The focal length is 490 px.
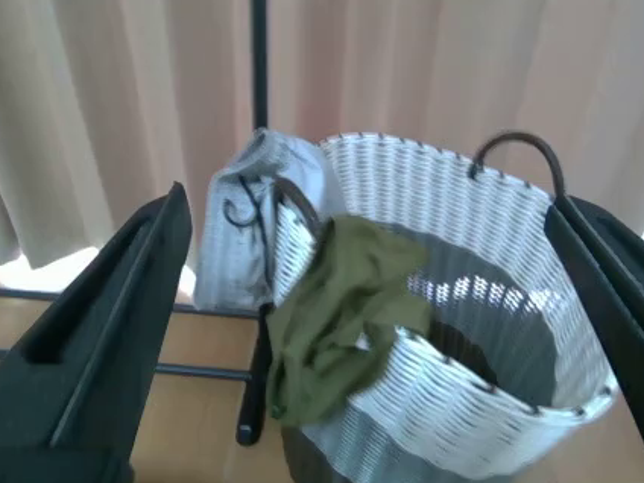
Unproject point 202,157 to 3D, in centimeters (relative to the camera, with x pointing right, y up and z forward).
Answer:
(-23.8, 17.1, 99.6)

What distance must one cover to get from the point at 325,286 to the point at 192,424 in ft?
1.519

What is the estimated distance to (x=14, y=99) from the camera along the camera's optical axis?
0.884m

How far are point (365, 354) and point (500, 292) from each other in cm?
30.9

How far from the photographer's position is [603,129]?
0.968 metres

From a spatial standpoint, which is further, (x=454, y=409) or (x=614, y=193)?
(x=614, y=193)

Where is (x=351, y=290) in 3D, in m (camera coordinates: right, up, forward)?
(0.028, -0.045, 0.452)

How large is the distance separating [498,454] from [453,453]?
0.141 ft

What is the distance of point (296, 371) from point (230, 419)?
1.279 feet

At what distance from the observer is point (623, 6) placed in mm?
840

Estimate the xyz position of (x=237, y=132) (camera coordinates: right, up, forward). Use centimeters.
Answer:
(-16.2, 21.3, 96.1)

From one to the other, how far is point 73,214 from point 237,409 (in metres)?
0.572

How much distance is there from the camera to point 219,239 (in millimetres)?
578

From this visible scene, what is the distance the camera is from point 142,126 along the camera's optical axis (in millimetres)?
938

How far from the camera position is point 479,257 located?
0.702m

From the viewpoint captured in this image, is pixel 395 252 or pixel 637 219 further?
pixel 637 219

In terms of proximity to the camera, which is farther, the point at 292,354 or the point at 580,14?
the point at 580,14

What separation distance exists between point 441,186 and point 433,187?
0.016m

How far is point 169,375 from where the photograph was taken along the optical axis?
861mm

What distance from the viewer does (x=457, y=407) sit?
17.18 inches

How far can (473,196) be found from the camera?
0.684 metres
